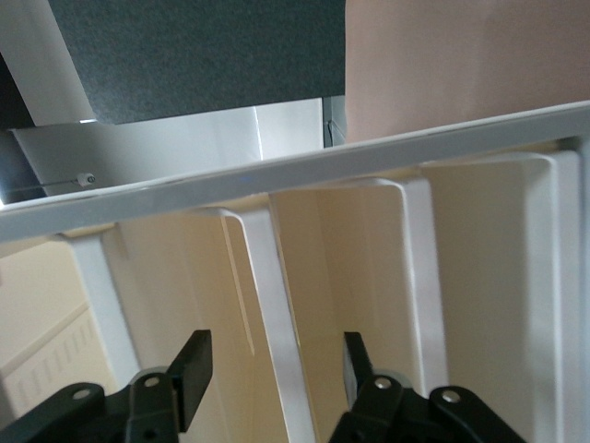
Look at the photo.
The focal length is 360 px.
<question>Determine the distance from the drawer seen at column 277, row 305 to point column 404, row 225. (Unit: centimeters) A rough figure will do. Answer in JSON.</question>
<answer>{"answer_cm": 6}</answer>
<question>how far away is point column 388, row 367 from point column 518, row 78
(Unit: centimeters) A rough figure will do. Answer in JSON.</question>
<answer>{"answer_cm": 19}</answer>
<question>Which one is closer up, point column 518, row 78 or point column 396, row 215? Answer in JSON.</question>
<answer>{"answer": "point column 396, row 215"}</answer>
